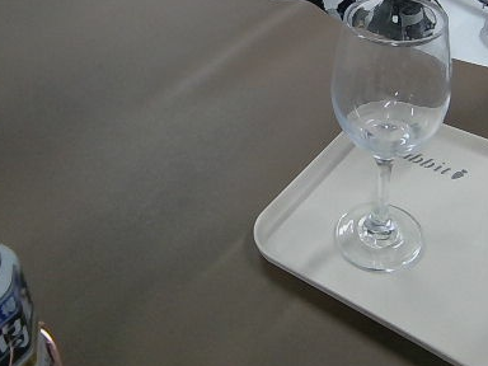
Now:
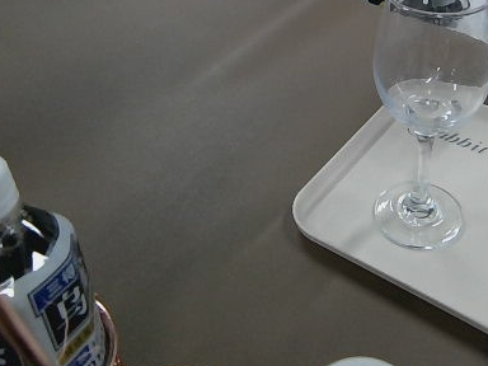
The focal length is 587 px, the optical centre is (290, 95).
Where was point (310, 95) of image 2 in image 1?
[277, 114]
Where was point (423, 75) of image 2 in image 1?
[382, 99]
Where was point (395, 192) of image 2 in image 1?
[357, 214]
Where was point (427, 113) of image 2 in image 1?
[386, 136]
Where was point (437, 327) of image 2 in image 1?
[394, 351]
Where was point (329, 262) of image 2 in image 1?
[289, 285]
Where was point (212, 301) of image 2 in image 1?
[170, 325]
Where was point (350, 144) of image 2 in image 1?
[314, 164]
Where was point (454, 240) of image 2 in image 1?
[414, 263]
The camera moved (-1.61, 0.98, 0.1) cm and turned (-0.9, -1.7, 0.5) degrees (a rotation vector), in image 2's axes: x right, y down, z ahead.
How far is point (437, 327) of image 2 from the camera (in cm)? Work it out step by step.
Match in image 1: (394, 351)
Lens distortion: small
Without the rotation = (394, 351) rotated by (0.9, 1.7, -0.5) degrees = (413, 341)
Shift in x = 413 − 437 = -24 px
Pixels from centre = 413 − 290 = 123 px
Depth = (focal length × move right − pixels from centre × move ahead) / shift = (587 × (-1.61) − 123 × 0.1) / (-24) = (-945.07 − 12.3) / (-24) = -957.37 / (-24) = 39.9 cm
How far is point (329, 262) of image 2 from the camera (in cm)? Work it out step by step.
Match in image 1: (289, 285)
Lens distortion: small
Without the rotation = (289, 285) rotated by (0.9, 1.7, -0.5) degrees = (308, 275)
Shift in x = 308 − 329 = -21 px
Pixels from centre = 308 − 290 = 18 px
Depth = (focal length × move right − pixels from centre × move ahead) / shift = (587 × (-1.61) − 18 × 0.1) / (-21) = (-945.07 − 1.8) / (-21) = -946.87 / (-21) = 45.1 cm
